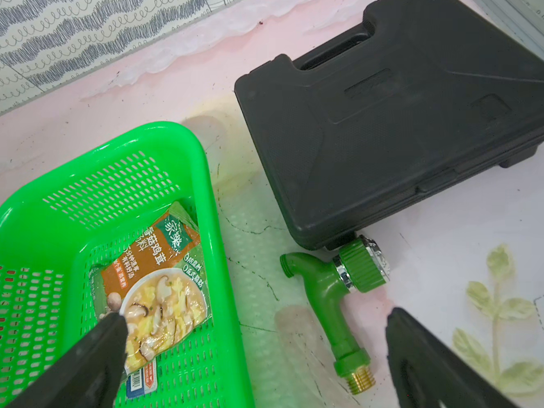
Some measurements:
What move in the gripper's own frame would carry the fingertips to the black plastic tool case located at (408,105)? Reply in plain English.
About 12.8 centimeters right, 2.8 centimeters up and 16.4 centimeters forward.
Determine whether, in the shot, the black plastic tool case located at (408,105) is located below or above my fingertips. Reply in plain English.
The black plastic tool case located at (408,105) appears above the fingertips in the shot.
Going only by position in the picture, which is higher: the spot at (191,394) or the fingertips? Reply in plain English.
In the picture, the fingertips appear higher than the spot at (191,394).
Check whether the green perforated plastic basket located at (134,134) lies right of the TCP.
No.
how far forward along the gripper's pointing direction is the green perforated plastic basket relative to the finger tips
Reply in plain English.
19.8 centimeters along the approach axis.
